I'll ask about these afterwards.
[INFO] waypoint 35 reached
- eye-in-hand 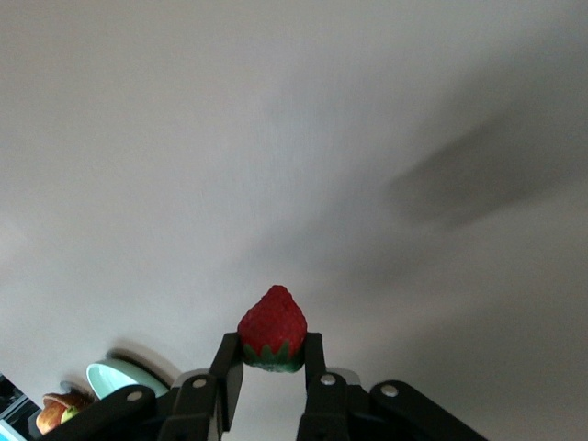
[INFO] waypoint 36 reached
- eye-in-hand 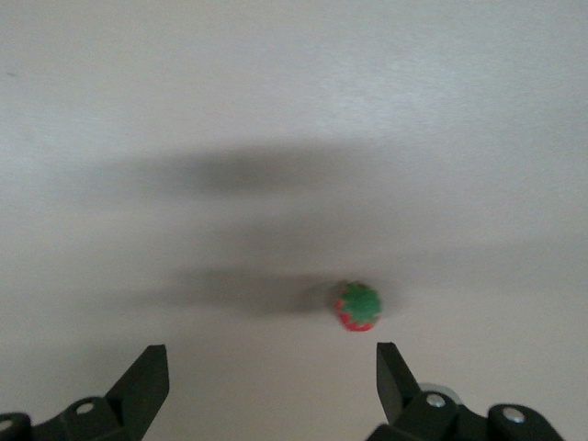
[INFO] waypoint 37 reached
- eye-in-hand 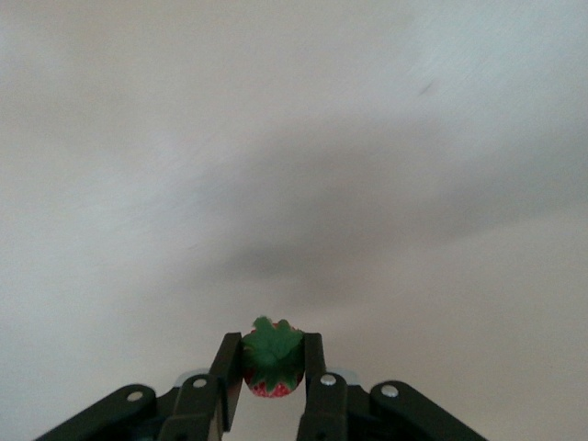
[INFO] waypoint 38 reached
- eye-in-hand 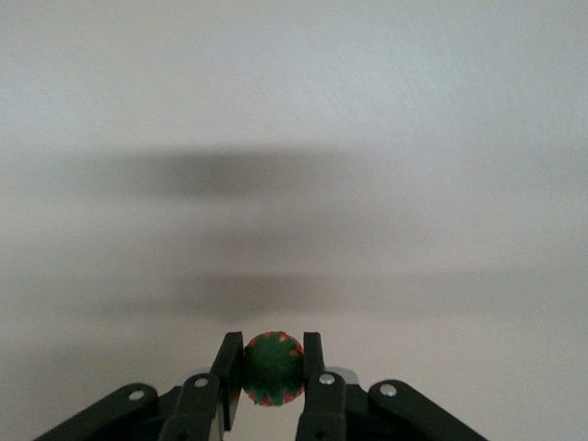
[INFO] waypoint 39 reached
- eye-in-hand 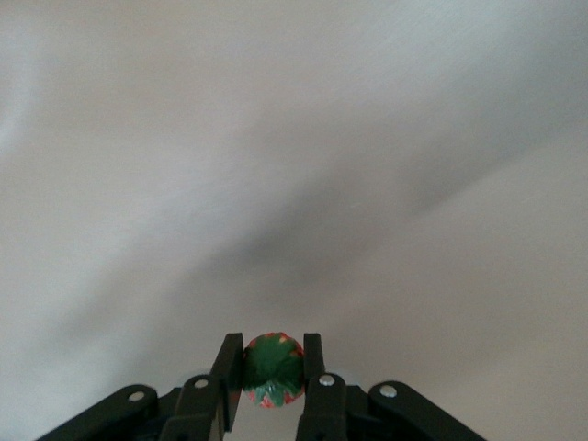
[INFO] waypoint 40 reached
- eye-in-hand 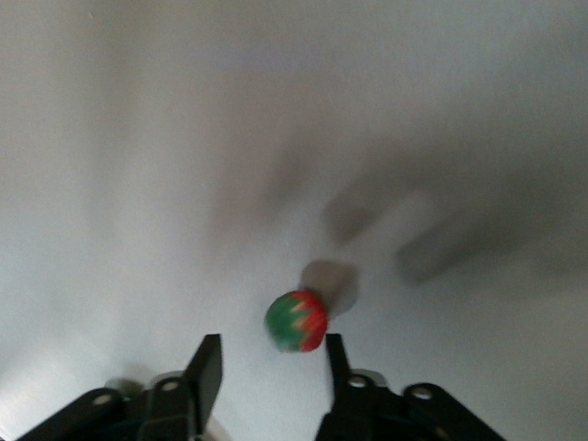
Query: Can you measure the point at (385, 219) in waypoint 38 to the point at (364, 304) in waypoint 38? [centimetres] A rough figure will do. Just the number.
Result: 6
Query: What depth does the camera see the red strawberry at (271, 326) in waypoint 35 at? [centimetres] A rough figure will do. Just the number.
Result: 15
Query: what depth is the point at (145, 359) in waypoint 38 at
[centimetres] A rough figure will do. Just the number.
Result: 26
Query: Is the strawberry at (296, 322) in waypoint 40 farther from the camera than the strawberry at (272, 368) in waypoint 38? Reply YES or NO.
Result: YES.
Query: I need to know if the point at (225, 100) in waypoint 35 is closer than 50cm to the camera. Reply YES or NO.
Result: YES.
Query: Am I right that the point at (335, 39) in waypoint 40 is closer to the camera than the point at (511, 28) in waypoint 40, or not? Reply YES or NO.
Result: NO.
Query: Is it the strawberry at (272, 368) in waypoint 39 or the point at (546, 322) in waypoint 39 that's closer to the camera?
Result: strawberry at (272, 368) in waypoint 39
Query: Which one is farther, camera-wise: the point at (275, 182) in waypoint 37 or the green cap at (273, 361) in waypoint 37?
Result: point at (275, 182) in waypoint 37
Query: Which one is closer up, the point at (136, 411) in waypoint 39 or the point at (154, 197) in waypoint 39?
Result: point at (136, 411) in waypoint 39
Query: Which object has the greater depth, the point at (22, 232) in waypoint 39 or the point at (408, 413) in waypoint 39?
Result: point at (22, 232) in waypoint 39
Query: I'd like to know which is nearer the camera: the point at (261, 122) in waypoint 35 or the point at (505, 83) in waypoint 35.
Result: point at (505, 83) in waypoint 35
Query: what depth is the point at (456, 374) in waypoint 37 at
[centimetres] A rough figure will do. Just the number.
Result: 30
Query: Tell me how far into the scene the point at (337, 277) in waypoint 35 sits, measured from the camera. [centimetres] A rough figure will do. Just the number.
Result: 26
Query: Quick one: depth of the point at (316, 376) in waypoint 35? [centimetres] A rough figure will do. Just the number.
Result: 12
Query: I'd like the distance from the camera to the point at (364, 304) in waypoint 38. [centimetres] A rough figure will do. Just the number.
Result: 24
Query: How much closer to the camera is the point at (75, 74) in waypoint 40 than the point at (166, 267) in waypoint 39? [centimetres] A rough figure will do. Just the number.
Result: 15
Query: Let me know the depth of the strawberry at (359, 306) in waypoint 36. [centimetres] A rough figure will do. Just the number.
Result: 25
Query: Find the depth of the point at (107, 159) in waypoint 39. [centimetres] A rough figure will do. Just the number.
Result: 31
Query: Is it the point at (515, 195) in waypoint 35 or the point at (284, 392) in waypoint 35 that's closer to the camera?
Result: point at (515, 195) in waypoint 35
